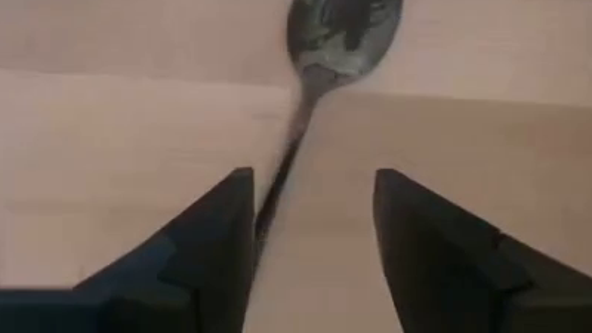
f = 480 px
how much do we shift the wrist sideways to center the fingers on the spoon located at (342, 9)
Just about 1.3 centimetres right.
What distance along the pointing axis separates the jaws from the spoon located at (342, 9)?
That'd be 7.5 centimetres.
